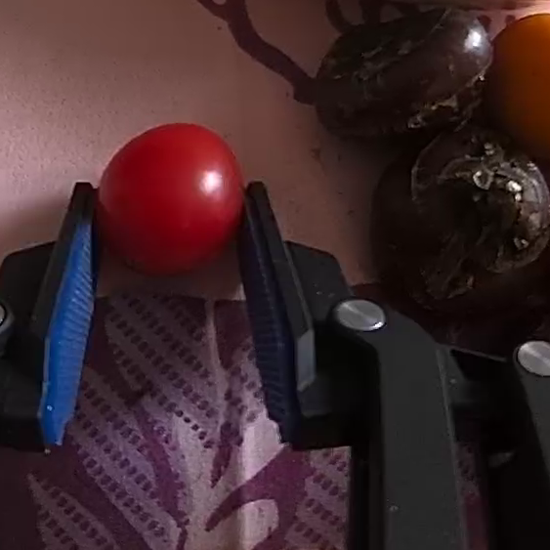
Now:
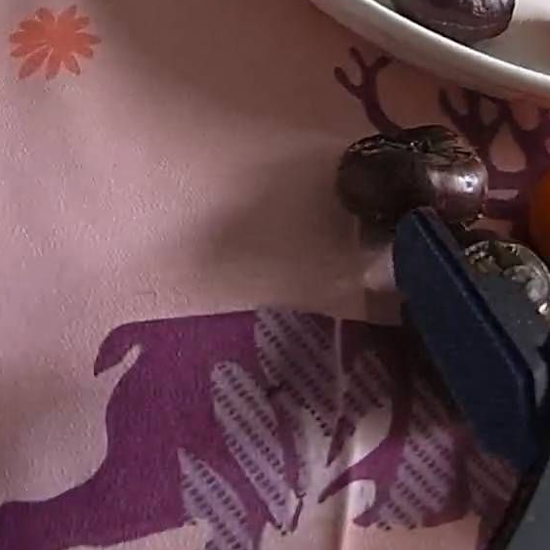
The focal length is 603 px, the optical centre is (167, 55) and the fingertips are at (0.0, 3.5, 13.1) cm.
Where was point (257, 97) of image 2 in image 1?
[98, 32]
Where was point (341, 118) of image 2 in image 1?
[202, 46]
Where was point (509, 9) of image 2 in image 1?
out of view
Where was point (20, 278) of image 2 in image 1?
out of view
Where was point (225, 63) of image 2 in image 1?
out of view
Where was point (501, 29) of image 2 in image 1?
out of view
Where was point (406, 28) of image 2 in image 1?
out of view
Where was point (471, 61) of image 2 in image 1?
out of view
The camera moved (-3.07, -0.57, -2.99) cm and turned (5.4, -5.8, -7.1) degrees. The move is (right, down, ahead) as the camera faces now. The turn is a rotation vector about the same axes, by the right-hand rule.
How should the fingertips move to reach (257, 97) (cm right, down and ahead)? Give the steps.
In image 1: (98, 32)
Lens distortion: small
With the camera's turn undone = (98, 32) rotated by (-5.4, 5.8, 7.1) degrees = (159, 84)
Disparity in x = 159 - 257 = -98 px
Pixels from centre = 159 - 167 = -8 px
Depth = (focal length · move right - pixels from centre · move ahead) / disparity = (603 · (-3.07) - (-8) · (-2.99)) / (-98) = (-1851.21 - 23.92) / (-98) = -1875.13 / (-98) = 19.1 cm
Right of the camera = (x - centre x) · depth / focal length = (257 - 167) · 19.1 / 603 = 2.9 cm
Down from the camera = (y - centre y) · depth / focal length = (97 - 55) · 19.1 / 603 = 1.3 cm
From the fingertips = (right, down, depth) - fingertips = (2.9, 1.3, 19.1) - (0.0, 3.5, 13.1) = (2.9, -2.2, 6.0) cm
Between the fingers? no
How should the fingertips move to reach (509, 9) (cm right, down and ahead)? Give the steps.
In image 1: out of view, so can't triangulate
Depth ≈ 18.5 cm
Right of the camera ≈ 11.9 cm
Down from the camera ≈ -1.6 cm
From the fingertips = (right, down, depth) - fingertips = (11.9, -1.6, 18.5) - (0.0, 3.5, 13.1) = (11.9, -5.1, 5.4) cm
Between the fingers? no
